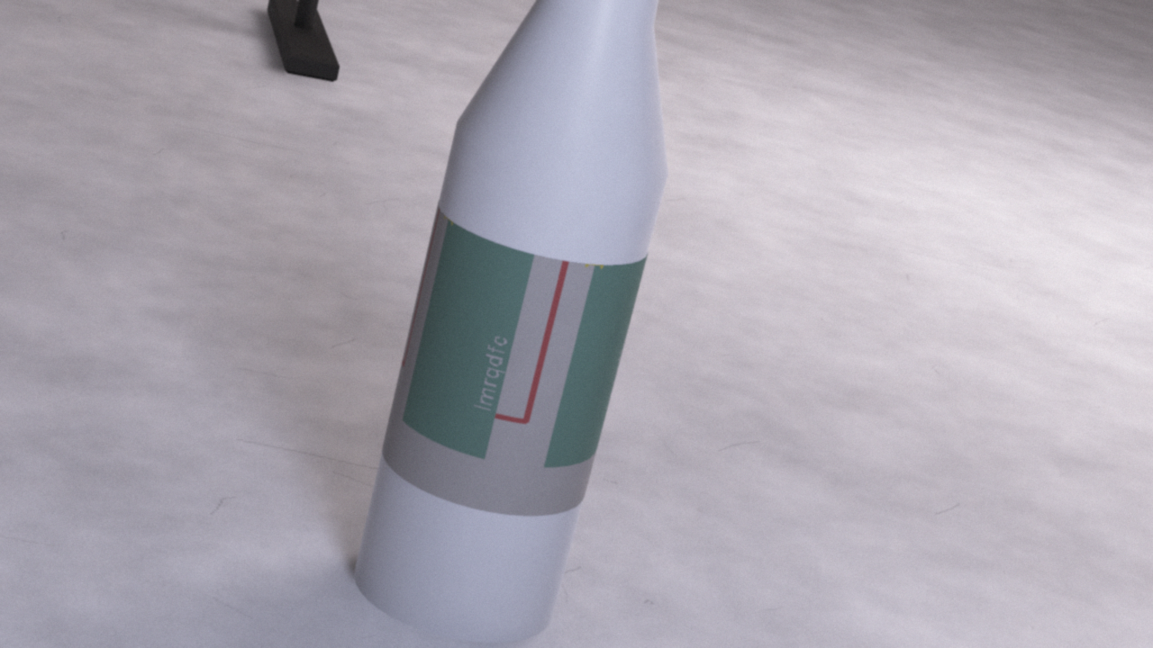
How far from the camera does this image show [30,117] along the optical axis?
1.007m

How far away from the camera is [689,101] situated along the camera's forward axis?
55.77 inches

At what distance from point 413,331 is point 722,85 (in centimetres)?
92.5

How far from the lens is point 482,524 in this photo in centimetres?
59.7

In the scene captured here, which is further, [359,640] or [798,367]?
[798,367]

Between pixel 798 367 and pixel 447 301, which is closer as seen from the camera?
pixel 447 301

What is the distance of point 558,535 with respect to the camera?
611mm

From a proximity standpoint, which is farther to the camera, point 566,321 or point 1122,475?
point 1122,475

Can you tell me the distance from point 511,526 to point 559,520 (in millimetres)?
17

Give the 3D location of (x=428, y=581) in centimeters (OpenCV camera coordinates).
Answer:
(-4.1, 7.2, 60.3)

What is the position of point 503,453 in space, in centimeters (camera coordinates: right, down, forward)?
(-2.0, 3.5, 59.0)

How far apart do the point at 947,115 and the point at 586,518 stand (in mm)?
951

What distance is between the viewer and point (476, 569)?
1.971ft

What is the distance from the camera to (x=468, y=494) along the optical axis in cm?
59.4

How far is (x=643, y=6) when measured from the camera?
1.875ft

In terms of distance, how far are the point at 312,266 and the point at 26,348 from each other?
181 millimetres

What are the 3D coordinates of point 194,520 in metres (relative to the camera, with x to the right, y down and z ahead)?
(-0.113, 0.058, 0.640)

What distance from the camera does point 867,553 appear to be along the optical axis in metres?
0.742

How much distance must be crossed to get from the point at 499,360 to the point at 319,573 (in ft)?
0.307

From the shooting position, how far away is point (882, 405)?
2.960 feet

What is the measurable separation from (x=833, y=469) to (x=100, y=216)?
32.0 cm
